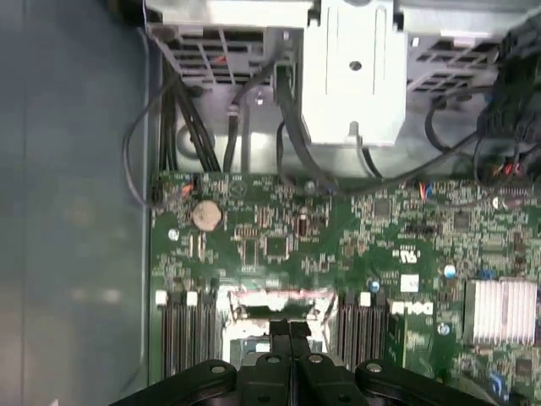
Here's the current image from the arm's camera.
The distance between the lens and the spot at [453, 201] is 240 millimetres.
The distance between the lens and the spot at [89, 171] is 156 millimetres.
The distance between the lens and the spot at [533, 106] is 158 millimetres.
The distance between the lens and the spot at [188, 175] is 235 millimetres.
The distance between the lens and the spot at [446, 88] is 232 millimetres.
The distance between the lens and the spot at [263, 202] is 237 millimetres.
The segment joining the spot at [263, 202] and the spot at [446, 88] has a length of 152 millimetres.
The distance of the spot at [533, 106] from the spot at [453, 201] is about 93 millimetres.
